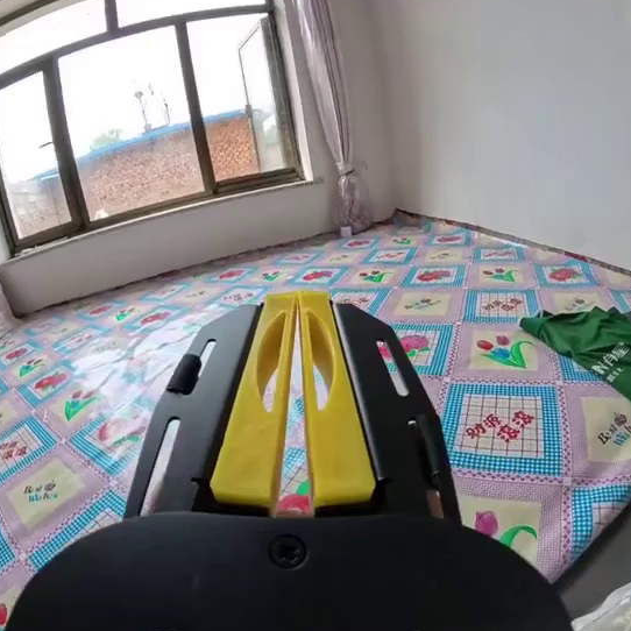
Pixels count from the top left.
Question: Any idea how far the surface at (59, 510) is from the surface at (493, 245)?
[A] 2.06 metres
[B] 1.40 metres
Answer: A

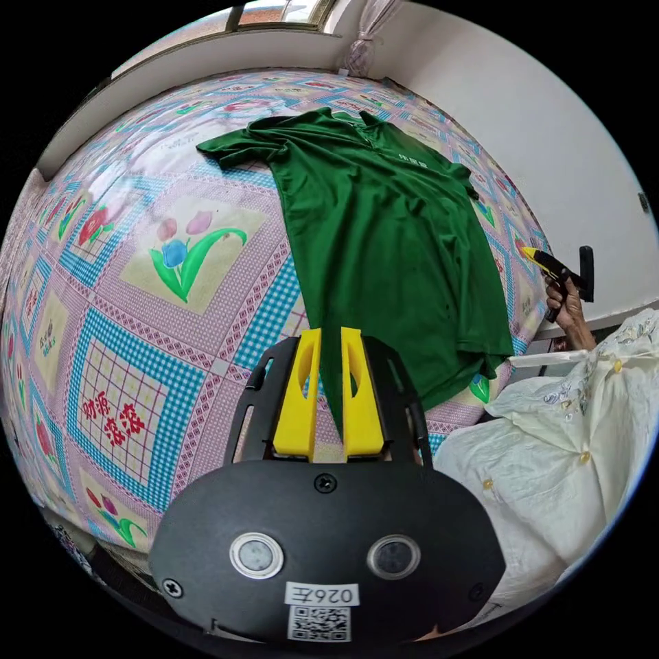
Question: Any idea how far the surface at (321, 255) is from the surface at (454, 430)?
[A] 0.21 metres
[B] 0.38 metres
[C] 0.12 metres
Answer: B

